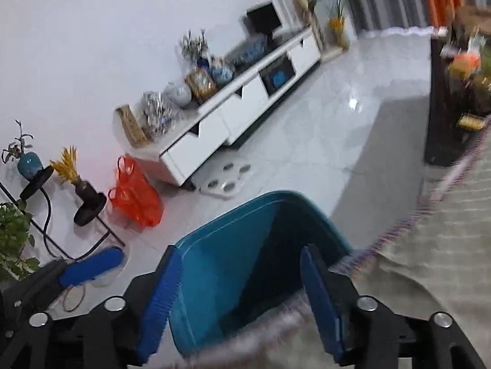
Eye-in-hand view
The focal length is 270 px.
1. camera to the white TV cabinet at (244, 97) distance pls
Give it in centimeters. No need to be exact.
Maybe 180 cm.
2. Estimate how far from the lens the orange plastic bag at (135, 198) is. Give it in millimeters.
Approximately 1487 mm.
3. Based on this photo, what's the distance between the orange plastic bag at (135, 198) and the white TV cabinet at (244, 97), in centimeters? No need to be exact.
Straight line: 96 cm.
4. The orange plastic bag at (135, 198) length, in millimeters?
Roughly 394 mm at its longest.
